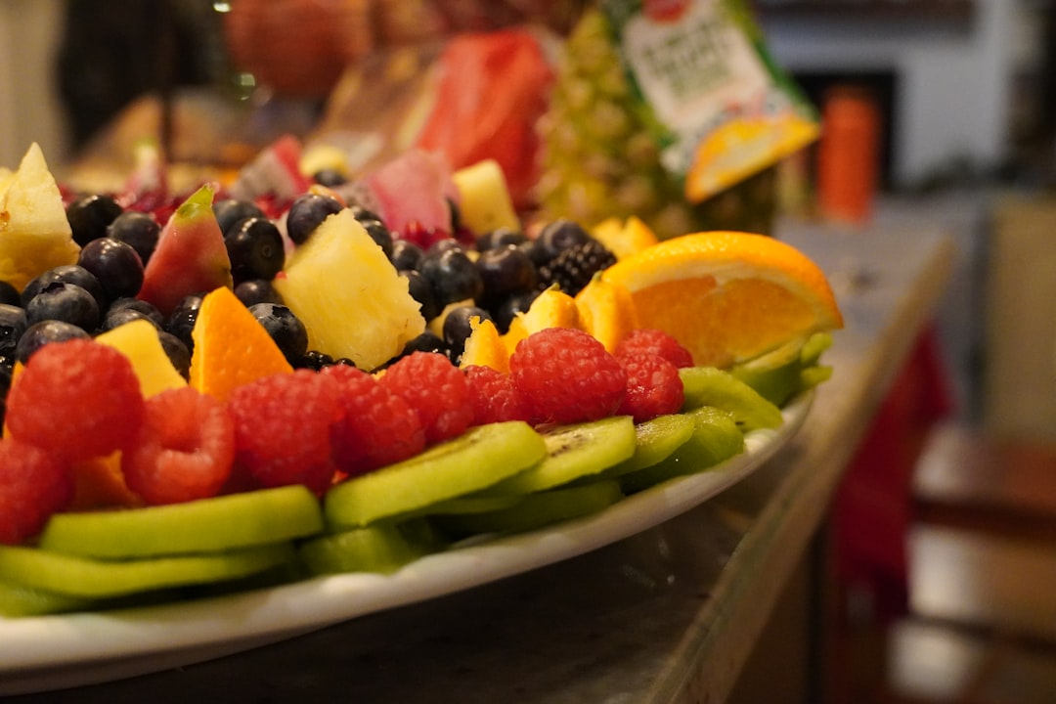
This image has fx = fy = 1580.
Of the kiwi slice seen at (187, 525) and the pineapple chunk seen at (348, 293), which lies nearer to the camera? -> the kiwi slice
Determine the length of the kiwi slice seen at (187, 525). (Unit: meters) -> approx. 0.052 metres
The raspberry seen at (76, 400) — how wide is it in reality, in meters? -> approx. 0.022 metres
